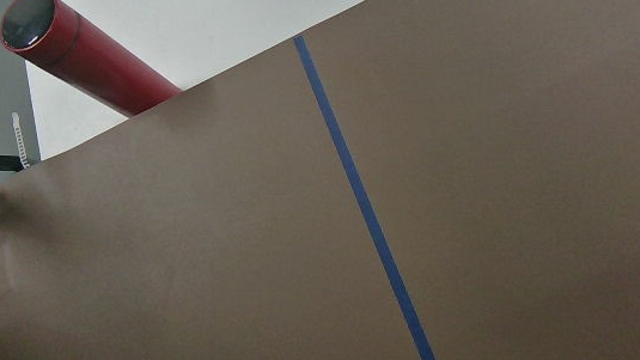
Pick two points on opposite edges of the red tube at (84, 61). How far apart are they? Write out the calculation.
Actual size: about 6.0 cm
Endpoints: (70, 83), (105, 33)
Apparent size = sqrt((105 - 70)^2 + (83 - 33)^2) = 61 px
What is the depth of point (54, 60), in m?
0.51
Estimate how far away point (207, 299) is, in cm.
50.1
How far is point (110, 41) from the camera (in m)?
0.57
